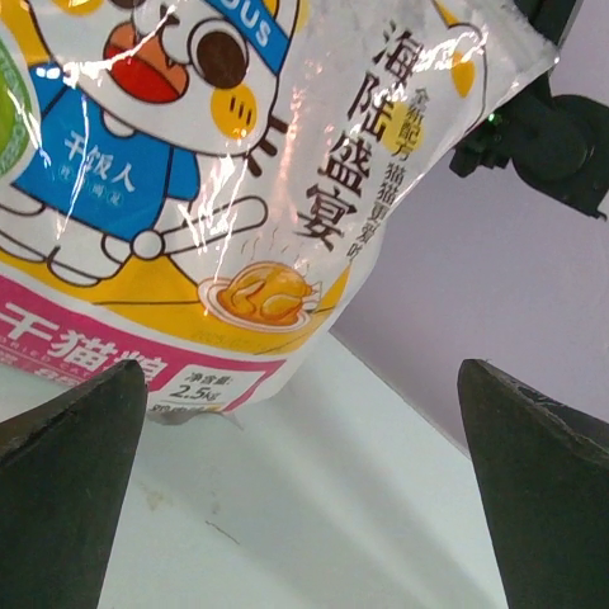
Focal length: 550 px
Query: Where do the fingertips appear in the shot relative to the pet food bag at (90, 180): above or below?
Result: In the shot, the fingertips are below the pet food bag at (90, 180).
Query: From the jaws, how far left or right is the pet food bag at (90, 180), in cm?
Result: I'd say 7.3 cm to the left.
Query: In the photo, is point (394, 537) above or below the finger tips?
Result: Point (394, 537) appears below the finger tips in the photo.
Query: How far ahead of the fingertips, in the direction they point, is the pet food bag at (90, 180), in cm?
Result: Approximately 7.5 cm.
